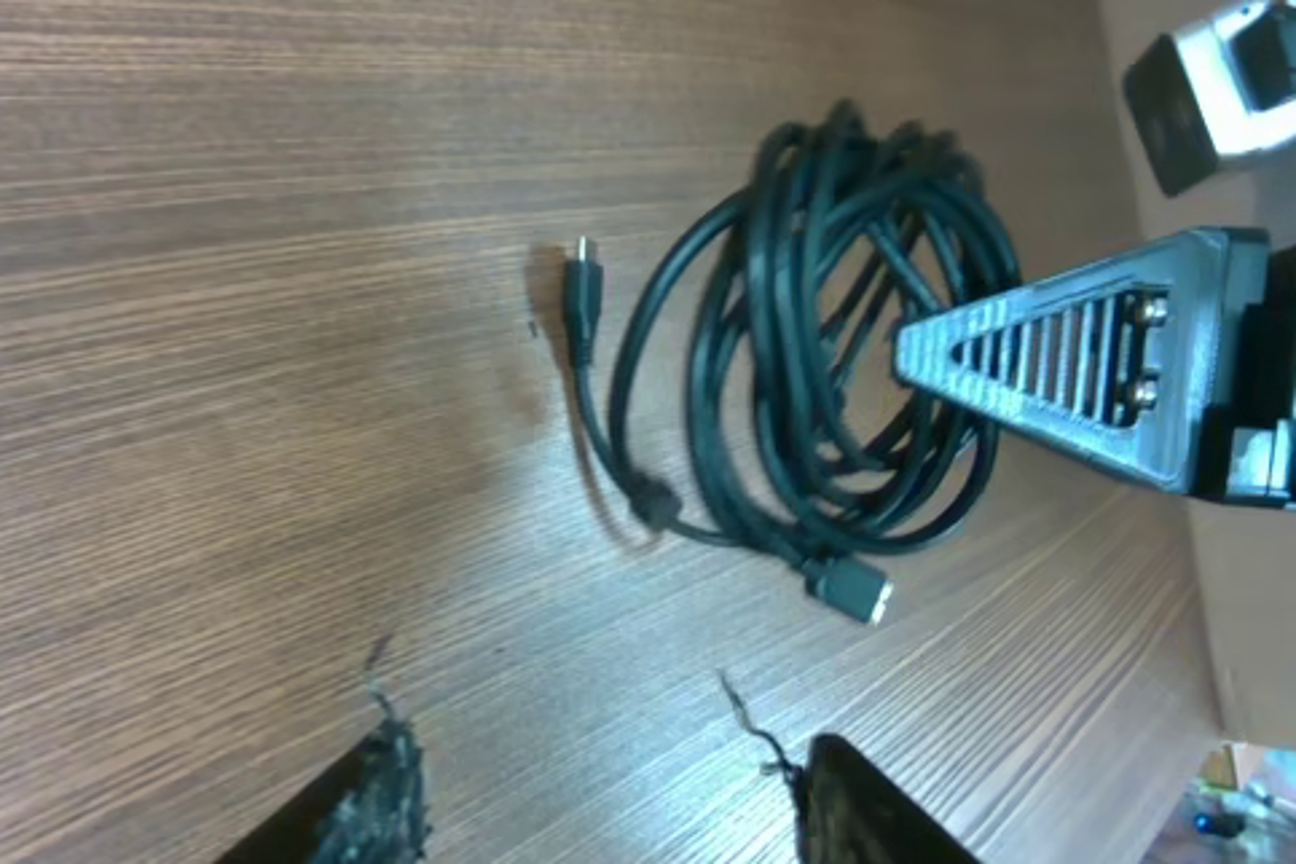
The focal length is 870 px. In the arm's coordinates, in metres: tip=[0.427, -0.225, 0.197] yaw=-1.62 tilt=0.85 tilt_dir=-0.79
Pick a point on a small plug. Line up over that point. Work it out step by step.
Small plug: pixel (580, 288)
Where the gripper would land: (189, 644)
Gap right in the image ≈ 0.133 m
Gap up in the image ≈ 0.138 m
Image right, in the arm's axes = (cos(yaw), sin(yaw)) = (cos(-1.62), sin(-1.62)) = (-0.049, -0.999)
Image up, in the arm's axes = (-sin(yaw), cos(yaw)) = (0.999, -0.049)
Move = gap right × image right + gap up × image up = 0.133 × (-0.049, -0.999) + 0.138 × (0.999, -0.049) = (0.131, -0.140) m
New position = tip + move = (0.427, -0.225) + (0.131, -0.140) = (0.558, -0.365) m
Distance to move = √(0.131² + (-0.140)²) = 0.192 m
Lined up to begin with (within 0.02 m)? 0.192 ≥ 0.02, so no
